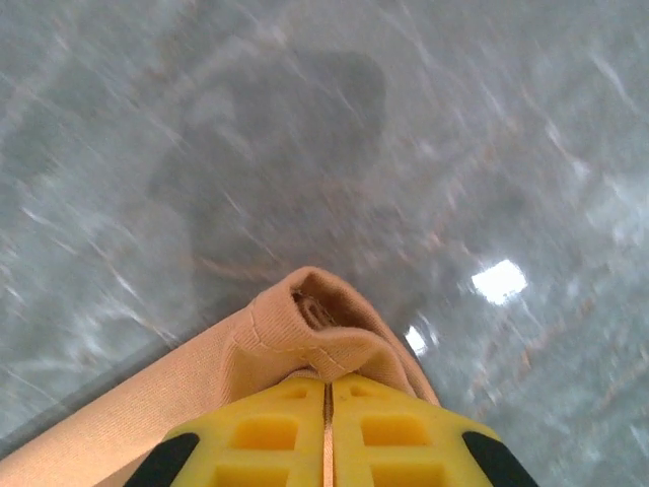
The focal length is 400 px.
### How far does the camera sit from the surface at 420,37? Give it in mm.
Looks like 74 millimeters.

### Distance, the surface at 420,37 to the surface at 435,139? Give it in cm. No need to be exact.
Somewhere around 2 centimeters.

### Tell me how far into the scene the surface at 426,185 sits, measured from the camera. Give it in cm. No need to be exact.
Estimated at 8 centimeters.

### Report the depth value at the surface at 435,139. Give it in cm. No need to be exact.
The camera is 8 centimeters from the surface at 435,139.

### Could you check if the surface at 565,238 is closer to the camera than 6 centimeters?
no

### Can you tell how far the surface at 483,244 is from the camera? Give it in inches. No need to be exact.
The depth is 3 inches.

